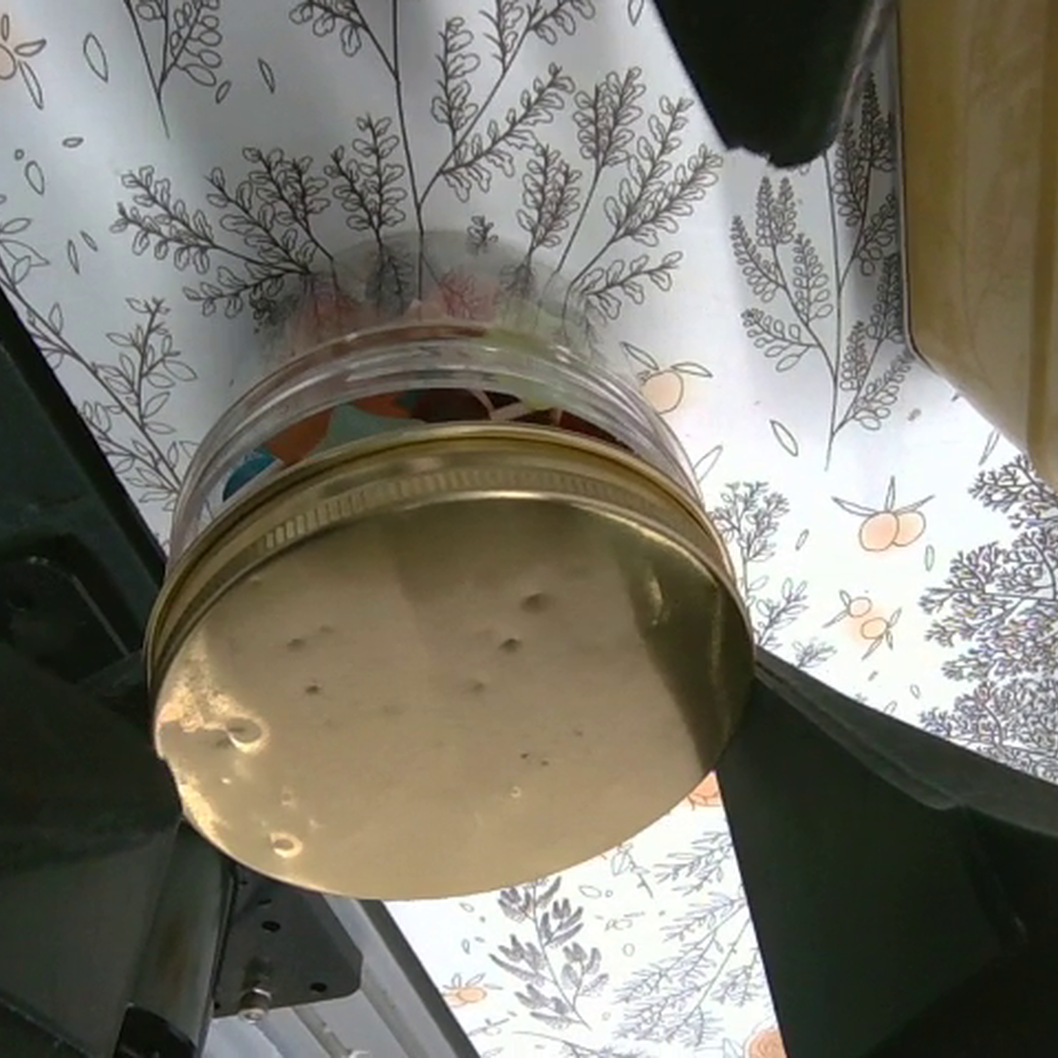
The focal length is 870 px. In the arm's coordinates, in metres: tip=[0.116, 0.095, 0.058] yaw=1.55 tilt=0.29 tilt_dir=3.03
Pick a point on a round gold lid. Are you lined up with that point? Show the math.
Round gold lid: at (457, 655)
Spot straight below the gripper: (457, 650)
Error right in the image ~ -0.001 m
Error up in the image ~ 0.025 m
Image right, in the arm's axes = (cos(yaw), sin(yaw)) = (cos(1.55), sin(1.55)) = (0.021, 1.000)
Image up, in the arm's axes = (-sin(yaw), cos(yaw)) = (-1.000, 0.021)
Move = error right * image right + error up * image up = -0.001 * (0.021, 1.000) + 0.025 * (-1.000, 0.021) = (-0.025, 0.000) m
Goal = tip + move = (0.116, 0.095) + (-0.025, 0.000) = (0.091, 0.095) m
Distance to move = sqrt((-0.025)**2 + 0.000**2) = 0.025 m
Lined up (within 0.02 m)? 0.025 >= 0.02, so no
